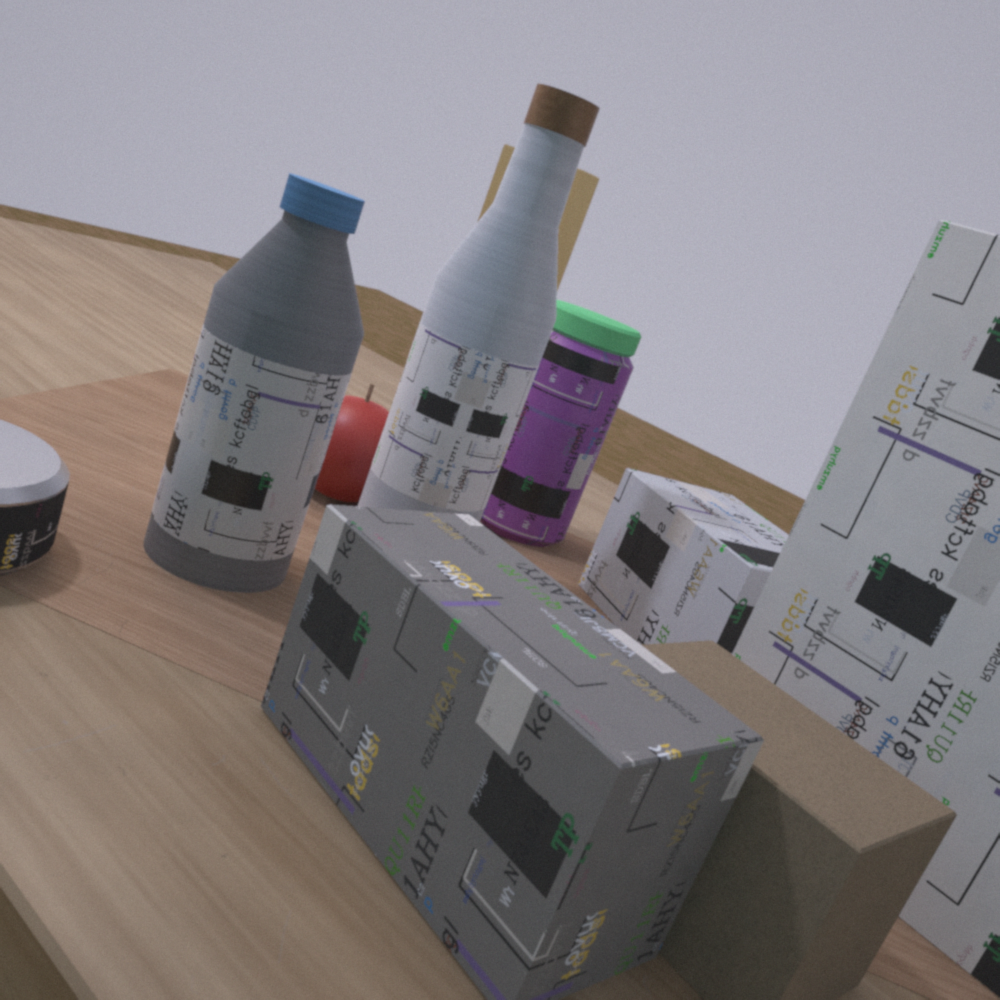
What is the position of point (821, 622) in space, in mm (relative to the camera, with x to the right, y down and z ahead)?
(122, 46, 373)

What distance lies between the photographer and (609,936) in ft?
0.830

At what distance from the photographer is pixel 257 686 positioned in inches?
13.32

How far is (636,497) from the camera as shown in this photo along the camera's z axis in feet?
1.702

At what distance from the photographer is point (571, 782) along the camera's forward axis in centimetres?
22.7

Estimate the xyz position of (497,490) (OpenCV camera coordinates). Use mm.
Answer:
(-1, -6, 577)

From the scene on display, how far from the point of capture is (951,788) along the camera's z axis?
336 mm

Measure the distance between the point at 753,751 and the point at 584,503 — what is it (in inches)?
18.65

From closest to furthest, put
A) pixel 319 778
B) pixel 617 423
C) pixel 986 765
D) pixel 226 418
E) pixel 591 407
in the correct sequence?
pixel 319 778 → pixel 986 765 → pixel 226 418 → pixel 591 407 → pixel 617 423

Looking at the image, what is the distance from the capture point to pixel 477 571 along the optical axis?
0.297 meters

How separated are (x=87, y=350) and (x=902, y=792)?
55.5 cm

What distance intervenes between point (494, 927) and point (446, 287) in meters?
0.285

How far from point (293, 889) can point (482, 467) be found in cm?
24.3

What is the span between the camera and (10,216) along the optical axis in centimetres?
438.1

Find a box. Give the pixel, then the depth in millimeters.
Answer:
(502,748), 244 millimeters

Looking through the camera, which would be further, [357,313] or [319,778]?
[357,313]

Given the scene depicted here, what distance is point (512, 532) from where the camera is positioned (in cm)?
57.7

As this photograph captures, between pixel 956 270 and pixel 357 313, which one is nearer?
pixel 956 270
